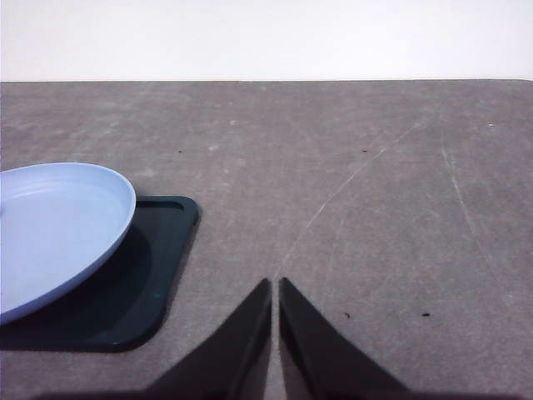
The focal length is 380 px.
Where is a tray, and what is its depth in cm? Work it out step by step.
Location: (141, 292)
Opposite edges: (54, 351), (199, 216)
Apparent span = √((199 − 54)² + (351 − 216)²) = 198 px
Actual span ≈ 15.2 cm
Depth = focal length × actual span / apparent span = 380 × 15.2 / 198 = 29.2 cm
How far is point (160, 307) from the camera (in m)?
0.254
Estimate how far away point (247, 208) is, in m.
0.362
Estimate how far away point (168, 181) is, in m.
0.406
